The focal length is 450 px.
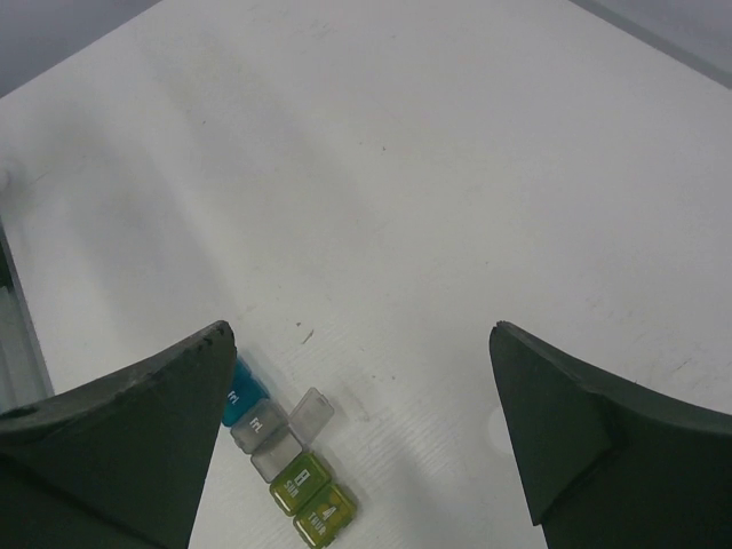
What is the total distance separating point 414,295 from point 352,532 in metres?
0.20

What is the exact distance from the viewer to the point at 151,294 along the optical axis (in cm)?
45.4

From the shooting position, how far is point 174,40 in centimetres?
62.8

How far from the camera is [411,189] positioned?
44.7cm

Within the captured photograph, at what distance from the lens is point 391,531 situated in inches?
12.84

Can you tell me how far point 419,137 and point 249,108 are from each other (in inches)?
8.56

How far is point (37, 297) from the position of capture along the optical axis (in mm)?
480

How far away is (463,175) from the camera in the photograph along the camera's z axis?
1.452 feet

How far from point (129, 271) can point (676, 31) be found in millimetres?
623

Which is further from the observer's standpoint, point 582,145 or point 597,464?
point 582,145

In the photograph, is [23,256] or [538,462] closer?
[538,462]

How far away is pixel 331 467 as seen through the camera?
1.157ft

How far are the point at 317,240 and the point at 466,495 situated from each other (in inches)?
10.23

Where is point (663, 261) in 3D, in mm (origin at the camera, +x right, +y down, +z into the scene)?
(249, -14, 370)

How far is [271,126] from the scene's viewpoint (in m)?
0.52

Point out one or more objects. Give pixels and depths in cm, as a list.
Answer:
- containers [300, 483]: 32.9 cm

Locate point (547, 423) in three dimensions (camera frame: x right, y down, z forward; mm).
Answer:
(42, 34, 104)

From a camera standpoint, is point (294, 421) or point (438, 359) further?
point (438, 359)
